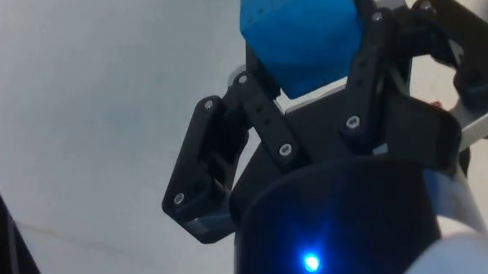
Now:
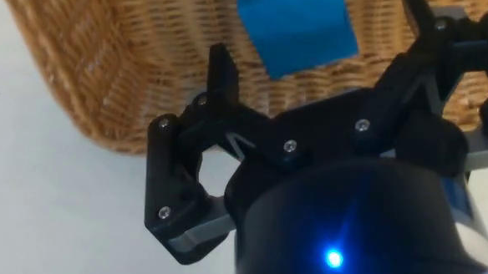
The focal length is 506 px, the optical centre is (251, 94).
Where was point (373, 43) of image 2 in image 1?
out of view
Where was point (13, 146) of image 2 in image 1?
out of view
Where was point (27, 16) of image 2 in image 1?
out of view
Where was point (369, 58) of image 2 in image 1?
out of view
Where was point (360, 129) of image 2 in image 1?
moved
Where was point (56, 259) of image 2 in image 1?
[67, 50]
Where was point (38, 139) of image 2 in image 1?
out of view
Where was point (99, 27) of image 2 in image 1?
out of view
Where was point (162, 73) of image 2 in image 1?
out of view
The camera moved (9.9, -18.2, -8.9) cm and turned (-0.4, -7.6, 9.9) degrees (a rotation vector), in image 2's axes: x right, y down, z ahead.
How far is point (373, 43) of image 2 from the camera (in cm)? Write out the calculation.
Match in image 1: out of view, so can't triangulate
Estimated depth: about 32.0 cm
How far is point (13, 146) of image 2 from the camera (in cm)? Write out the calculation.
Match in image 1: out of view, so can't triangulate
Estimated depth: about 40.9 cm
